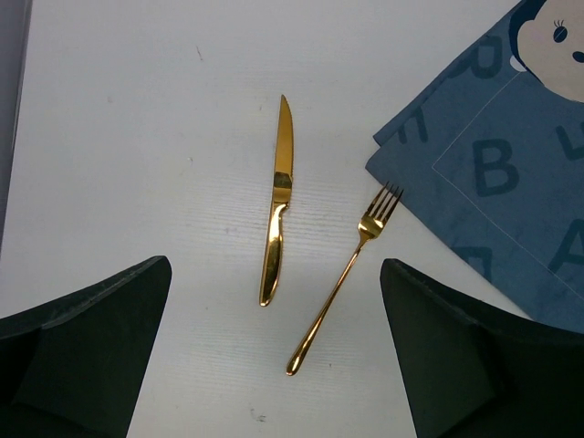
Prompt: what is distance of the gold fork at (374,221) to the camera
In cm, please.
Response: 35.8

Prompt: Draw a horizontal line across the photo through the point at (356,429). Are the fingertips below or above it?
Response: above

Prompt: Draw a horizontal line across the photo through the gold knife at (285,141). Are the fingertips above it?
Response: no

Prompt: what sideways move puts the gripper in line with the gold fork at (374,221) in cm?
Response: 9.1 to the right

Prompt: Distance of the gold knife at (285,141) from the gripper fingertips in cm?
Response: 24.1

